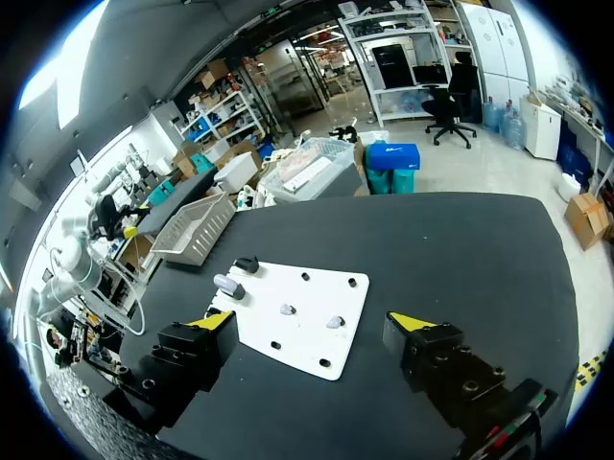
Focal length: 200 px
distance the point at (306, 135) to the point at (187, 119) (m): 4.58
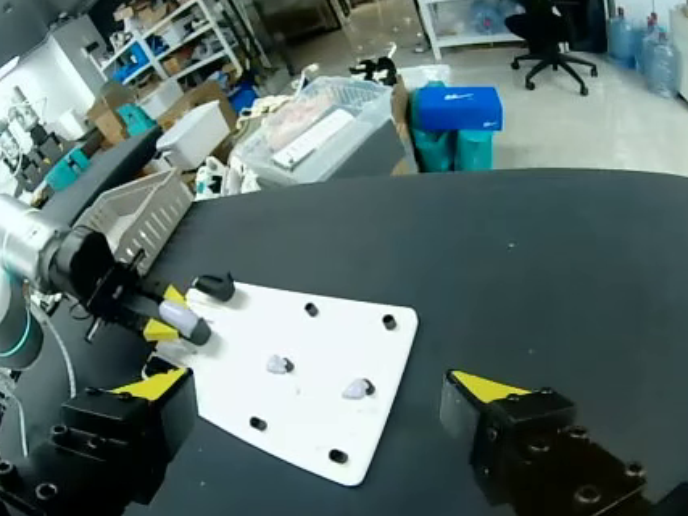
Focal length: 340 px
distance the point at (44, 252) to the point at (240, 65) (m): 3.53
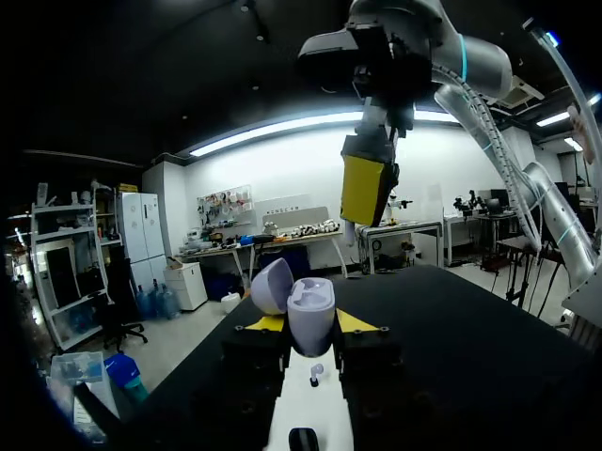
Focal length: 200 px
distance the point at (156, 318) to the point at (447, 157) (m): 5.40
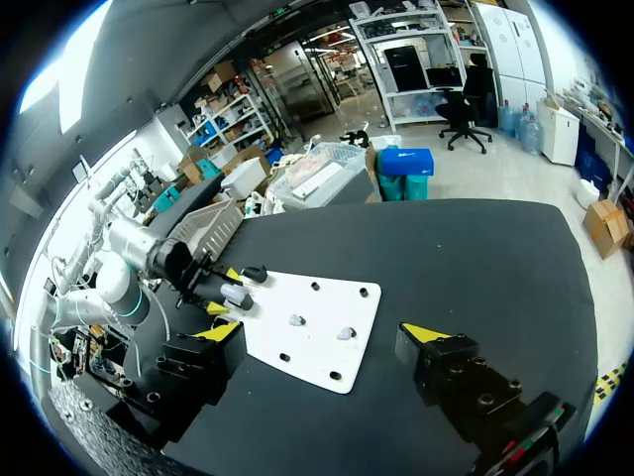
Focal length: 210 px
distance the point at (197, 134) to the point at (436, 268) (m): 5.48
